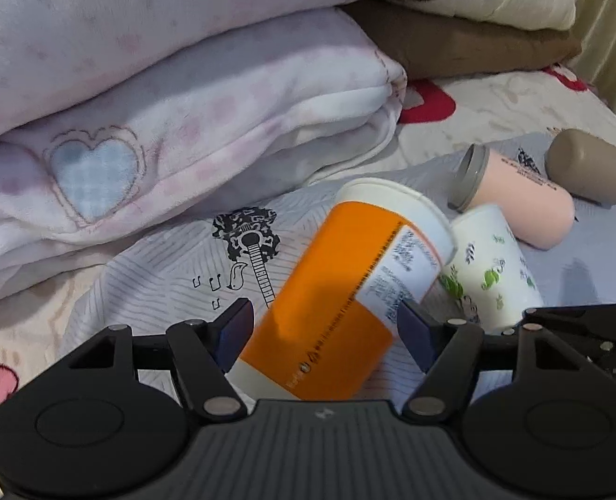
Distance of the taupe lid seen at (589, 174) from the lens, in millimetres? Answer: Approx. 287mm
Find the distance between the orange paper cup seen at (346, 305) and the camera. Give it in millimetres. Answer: Approx. 163mm
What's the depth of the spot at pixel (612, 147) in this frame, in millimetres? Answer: Approx. 281mm
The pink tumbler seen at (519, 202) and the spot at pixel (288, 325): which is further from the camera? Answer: The pink tumbler seen at (519, 202)
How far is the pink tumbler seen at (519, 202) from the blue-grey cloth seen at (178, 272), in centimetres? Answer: Approx. 27.1cm
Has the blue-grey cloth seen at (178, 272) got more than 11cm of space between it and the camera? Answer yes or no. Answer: Yes
